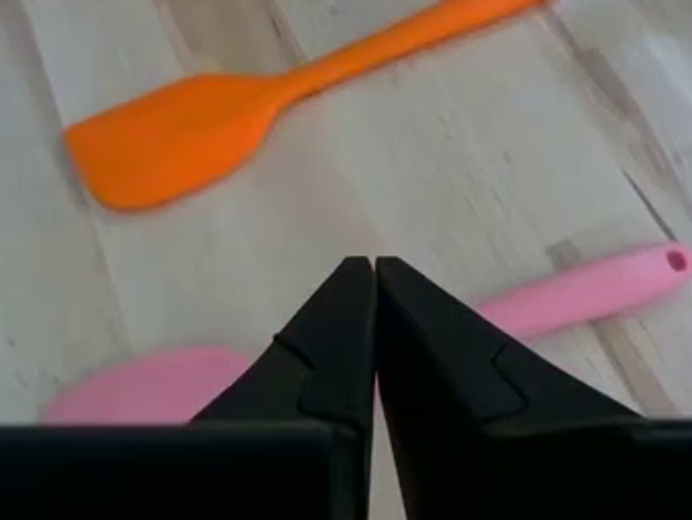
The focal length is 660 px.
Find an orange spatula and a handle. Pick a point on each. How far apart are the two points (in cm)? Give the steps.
Orange spatula: pixel (163, 143), depth ≈ 21.5 cm
Handle: pixel (609, 285), depth ≈ 20.6 cm
Offset across the image ≈ 14.9 cm
Depth offset = 21.5 - 20.6 = 0.9 cm
Total distance = √(offset across the image² + depth offset²) = √(14.9² + 0.9²) = 14.9 cm
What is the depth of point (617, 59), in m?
0.256
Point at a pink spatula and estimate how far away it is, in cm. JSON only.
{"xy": [155, 388], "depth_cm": 18.3}
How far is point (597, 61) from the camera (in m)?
0.254
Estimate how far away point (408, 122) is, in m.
0.233
